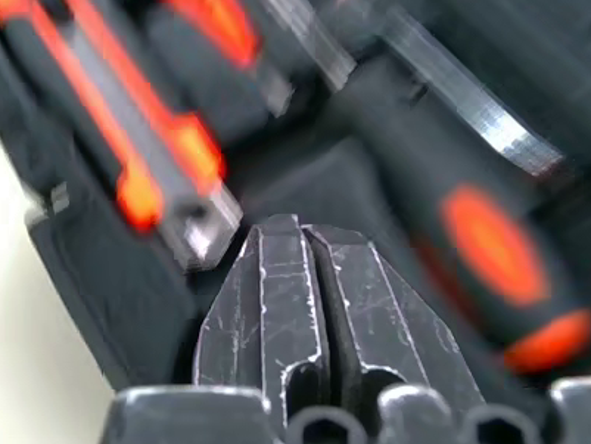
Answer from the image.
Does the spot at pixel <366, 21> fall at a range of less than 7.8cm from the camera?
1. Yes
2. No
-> 2. No
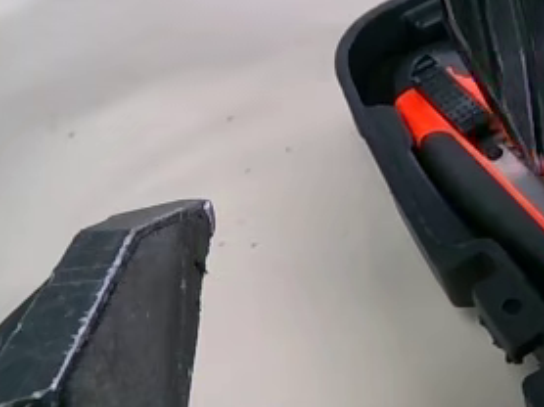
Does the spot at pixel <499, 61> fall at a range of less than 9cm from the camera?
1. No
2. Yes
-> 1. No
